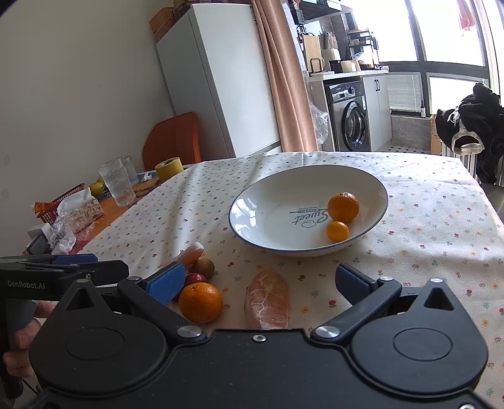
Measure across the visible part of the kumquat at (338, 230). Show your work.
True size ≈ 2.6 cm
Endpoints: (326, 234), (348, 227)
Size in pixels = √((348 - 326)² + (234 - 227)²) = 23 px
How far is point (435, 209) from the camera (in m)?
0.25
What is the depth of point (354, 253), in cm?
24.1
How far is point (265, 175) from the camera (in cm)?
47.4
